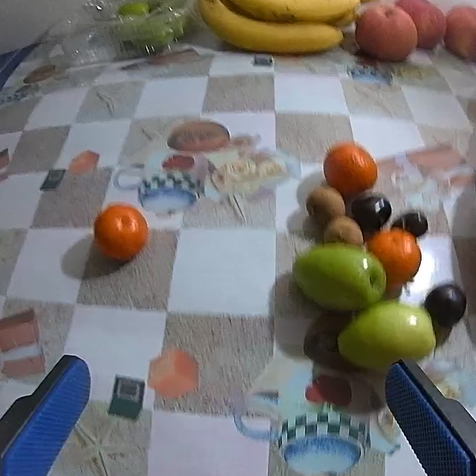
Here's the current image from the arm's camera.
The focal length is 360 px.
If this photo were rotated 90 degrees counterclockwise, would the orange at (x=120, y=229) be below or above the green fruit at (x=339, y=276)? below
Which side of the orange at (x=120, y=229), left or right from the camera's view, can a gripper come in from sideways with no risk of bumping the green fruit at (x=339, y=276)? left
